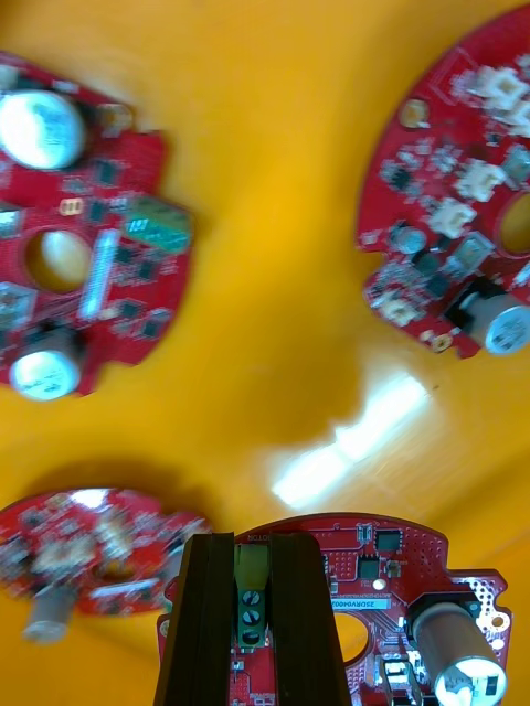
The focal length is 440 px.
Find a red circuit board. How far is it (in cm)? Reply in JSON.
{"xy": [407, 174], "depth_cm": 10.9}
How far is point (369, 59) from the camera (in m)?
0.111
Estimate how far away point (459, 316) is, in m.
0.129
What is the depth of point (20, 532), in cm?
15.5
